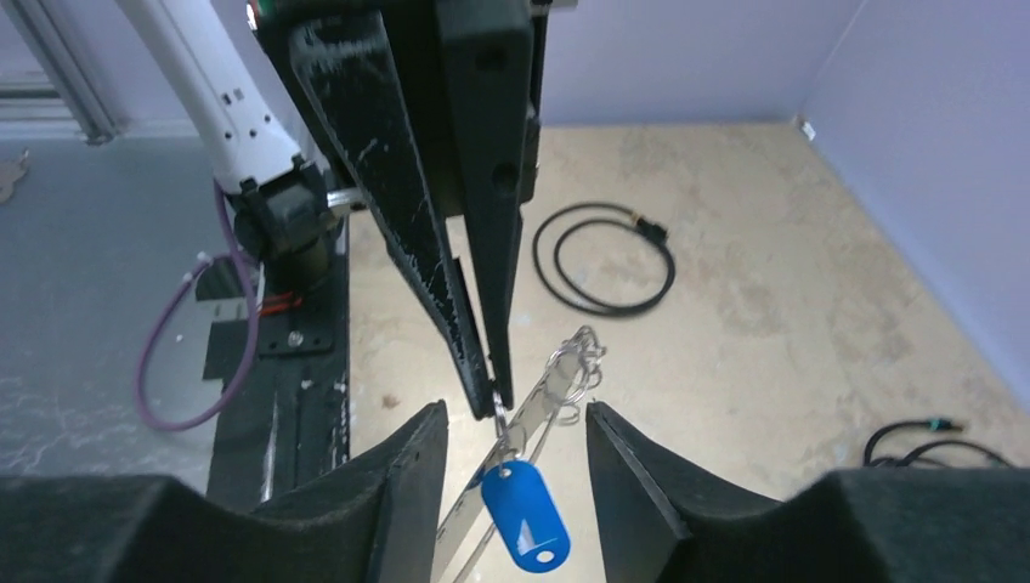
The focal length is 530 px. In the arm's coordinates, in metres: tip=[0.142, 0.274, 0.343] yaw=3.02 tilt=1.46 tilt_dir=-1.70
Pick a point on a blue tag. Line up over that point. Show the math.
Blue tag: pixel (516, 497)
Where the gripper would land: (504, 454)
Offset right in the picture ≈ 0.004 m
Offset up in the picture ≈ -0.016 m
Picture right, in the arm's axes = (cos(yaw), sin(yaw)) = (cos(3.02), sin(3.02)) = (-0.993, 0.121)
Picture up, in the arm's axes = (-sin(yaw), cos(yaw)) = (-0.121, -0.993)
Move = offset right * picture right + offset up * picture up = 0.004 * (-0.993, 0.121) + (-0.016) * (-0.121, -0.993) = (-0.002, 0.016) m
Goal = tip + move = (0.142, 0.274) + (-0.002, 0.016) = (0.140, 0.290) m
Length of the move = sqrt((-0.002)^2 + 0.016^2) = 0.016 m
Lined up before the move (within 0.02 m)? 0.016 < 0.02, so yes
